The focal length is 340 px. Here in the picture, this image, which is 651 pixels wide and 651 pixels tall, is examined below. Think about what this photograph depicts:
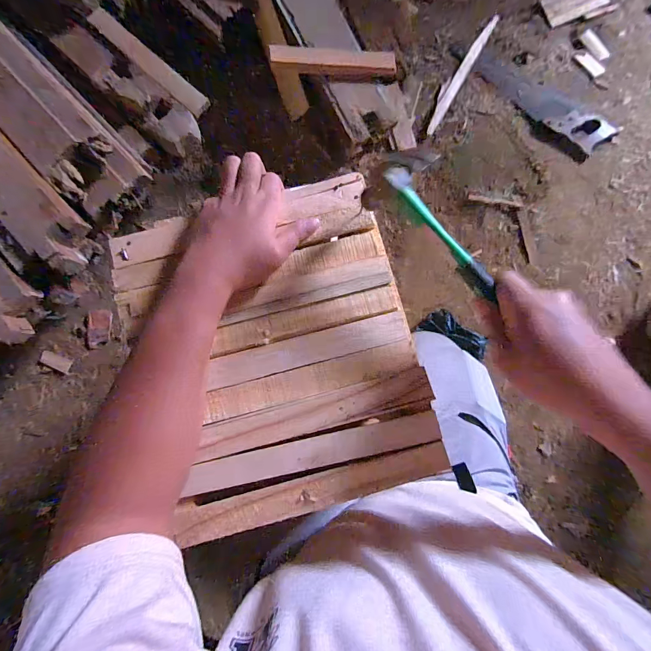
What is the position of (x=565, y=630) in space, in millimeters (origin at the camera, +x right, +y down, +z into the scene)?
(153, 194, 216)

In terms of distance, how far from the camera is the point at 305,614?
255 millimetres

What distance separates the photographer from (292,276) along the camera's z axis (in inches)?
14.64

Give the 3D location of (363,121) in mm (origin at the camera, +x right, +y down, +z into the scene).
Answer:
(91, -491, 818)

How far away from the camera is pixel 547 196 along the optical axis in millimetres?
885

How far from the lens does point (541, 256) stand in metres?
0.88

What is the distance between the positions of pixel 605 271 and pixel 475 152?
0.46 metres

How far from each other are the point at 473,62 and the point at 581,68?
0.28 meters

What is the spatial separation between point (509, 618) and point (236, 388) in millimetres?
293

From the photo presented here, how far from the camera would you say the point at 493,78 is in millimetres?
934

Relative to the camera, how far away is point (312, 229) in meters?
0.38

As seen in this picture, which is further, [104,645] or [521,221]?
[521,221]

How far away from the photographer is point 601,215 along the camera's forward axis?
86.5cm

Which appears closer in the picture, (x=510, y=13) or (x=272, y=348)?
(x=272, y=348)

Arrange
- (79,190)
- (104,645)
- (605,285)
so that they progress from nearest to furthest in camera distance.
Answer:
(104,645), (79,190), (605,285)

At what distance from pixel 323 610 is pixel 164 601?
0.386 ft

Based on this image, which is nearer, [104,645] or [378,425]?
[104,645]

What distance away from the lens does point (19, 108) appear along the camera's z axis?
0.57 m

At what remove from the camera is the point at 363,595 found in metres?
0.27

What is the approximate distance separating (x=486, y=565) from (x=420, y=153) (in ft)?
3.07

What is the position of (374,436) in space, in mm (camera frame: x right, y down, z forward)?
(52, 117, 358)

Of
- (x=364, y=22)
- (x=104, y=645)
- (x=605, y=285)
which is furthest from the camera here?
(x=364, y=22)

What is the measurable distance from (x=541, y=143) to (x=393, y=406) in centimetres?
94.0
